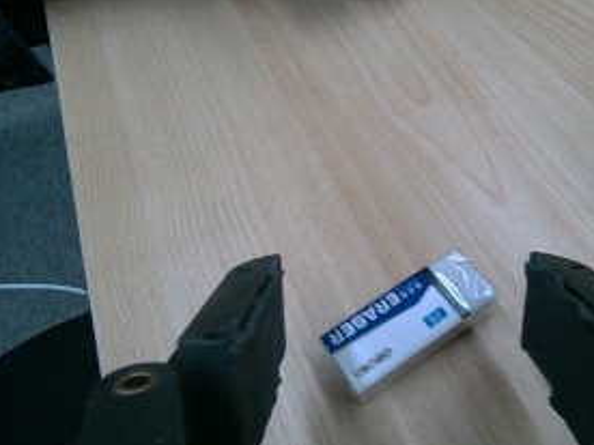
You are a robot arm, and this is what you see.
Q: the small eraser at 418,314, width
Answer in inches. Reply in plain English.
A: Around 0.7 inches across.
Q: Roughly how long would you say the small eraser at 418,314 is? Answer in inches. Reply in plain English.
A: close to 1.6 inches
